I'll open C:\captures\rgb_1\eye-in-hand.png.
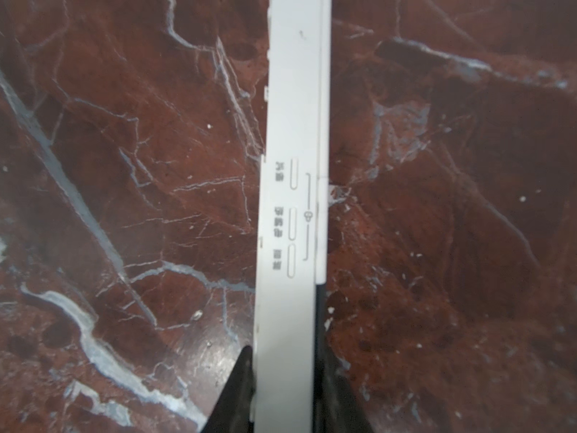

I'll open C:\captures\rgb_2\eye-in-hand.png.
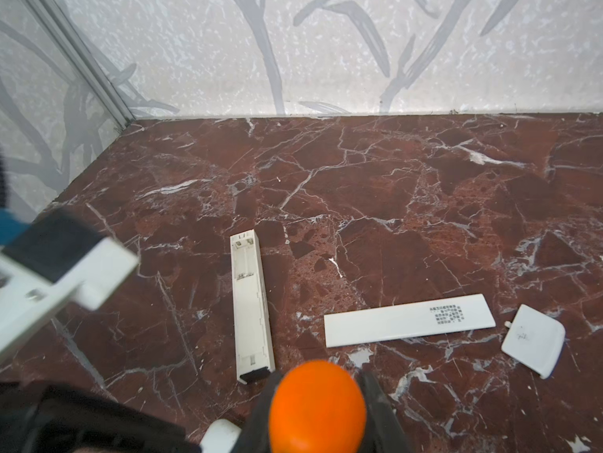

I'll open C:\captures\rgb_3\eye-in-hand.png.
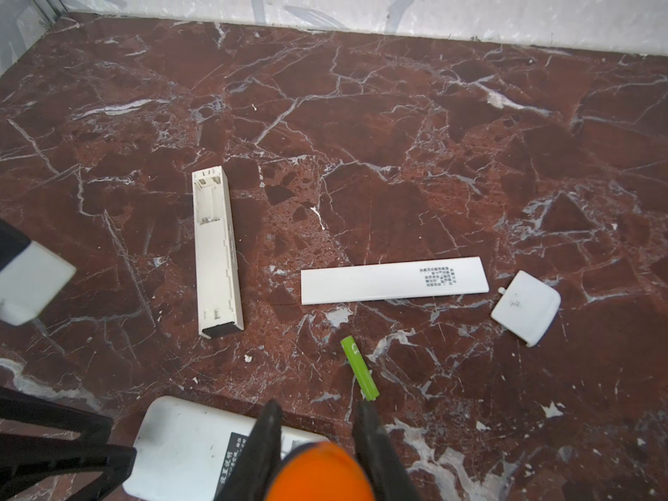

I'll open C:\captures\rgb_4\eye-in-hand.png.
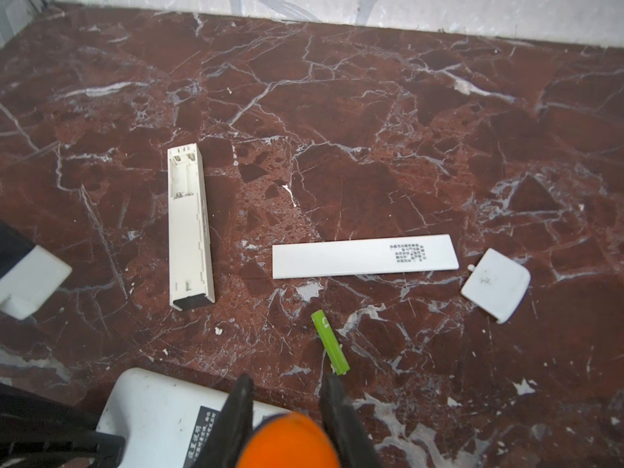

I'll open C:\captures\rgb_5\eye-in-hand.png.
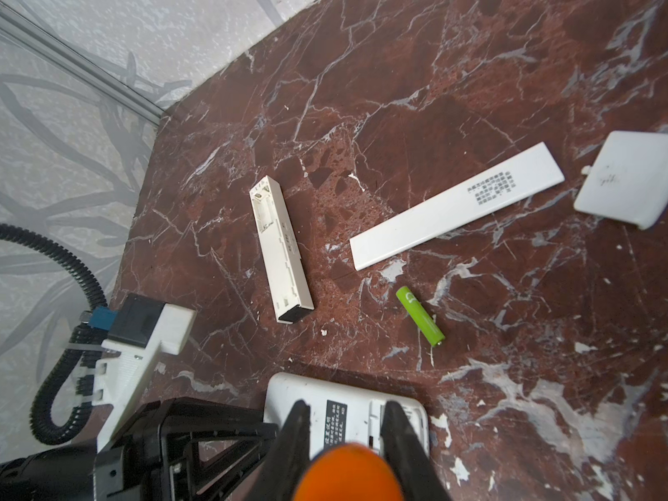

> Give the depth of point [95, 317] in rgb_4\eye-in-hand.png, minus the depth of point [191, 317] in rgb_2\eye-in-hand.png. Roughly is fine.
-0.10 m.
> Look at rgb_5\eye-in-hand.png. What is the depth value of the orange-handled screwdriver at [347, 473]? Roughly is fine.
Approx. 0.06 m.
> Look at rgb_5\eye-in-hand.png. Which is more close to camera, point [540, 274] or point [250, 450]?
Point [540, 274].
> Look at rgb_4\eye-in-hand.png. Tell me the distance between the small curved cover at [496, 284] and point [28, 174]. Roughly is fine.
Approx. 0.47 m.
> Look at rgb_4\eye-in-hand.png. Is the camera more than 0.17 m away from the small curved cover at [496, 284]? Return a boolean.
True
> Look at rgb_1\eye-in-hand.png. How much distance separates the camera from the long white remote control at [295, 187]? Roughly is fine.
Approx. 0.08 m.
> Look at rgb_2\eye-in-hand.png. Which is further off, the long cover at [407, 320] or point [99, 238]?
The long cover at [407, 320].
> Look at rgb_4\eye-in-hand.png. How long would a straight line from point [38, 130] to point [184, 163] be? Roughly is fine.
Approx. 0.22 m.
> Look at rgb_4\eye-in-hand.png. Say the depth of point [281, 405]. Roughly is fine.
Approx. 0.18 m.
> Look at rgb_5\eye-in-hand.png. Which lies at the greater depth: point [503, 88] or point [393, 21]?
Point [393, 21].
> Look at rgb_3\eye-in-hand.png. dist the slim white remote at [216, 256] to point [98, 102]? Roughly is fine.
Approx. 0.30 m.
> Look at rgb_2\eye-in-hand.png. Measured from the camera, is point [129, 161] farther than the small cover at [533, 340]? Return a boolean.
True
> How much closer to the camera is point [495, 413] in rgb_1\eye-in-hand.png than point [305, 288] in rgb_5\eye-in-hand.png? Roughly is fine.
0.16 m.
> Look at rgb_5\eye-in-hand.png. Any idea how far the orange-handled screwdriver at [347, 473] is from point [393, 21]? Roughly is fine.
Approx. 0.36 m.
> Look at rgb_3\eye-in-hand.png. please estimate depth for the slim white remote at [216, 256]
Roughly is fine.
Approx. 0.23 m.
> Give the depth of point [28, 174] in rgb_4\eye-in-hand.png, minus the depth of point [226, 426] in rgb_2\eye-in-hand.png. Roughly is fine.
0.05 m.
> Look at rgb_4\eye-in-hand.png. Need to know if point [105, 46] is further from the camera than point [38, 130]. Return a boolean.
True
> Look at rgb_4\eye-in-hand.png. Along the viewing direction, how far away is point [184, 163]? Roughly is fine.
Approx. 0.24 m.
